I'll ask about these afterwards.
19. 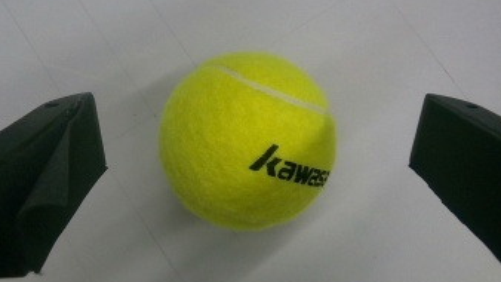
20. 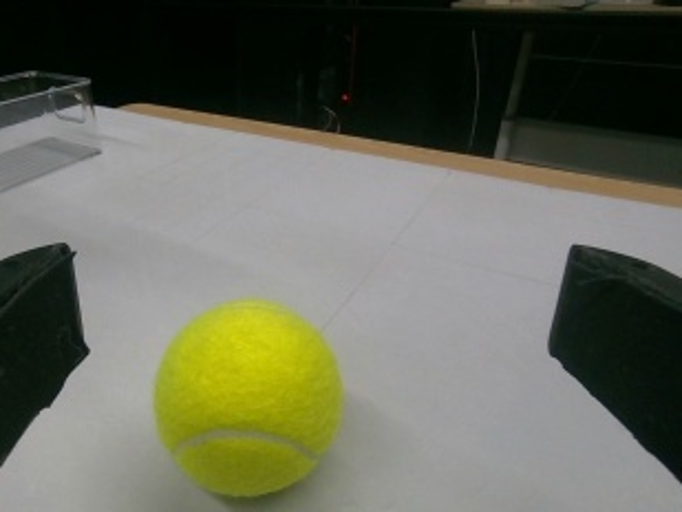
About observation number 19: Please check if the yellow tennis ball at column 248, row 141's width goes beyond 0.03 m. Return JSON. {"result": true}
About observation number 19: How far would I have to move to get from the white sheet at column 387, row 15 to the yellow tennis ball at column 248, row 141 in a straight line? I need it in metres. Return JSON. {"result_m": 0.144}
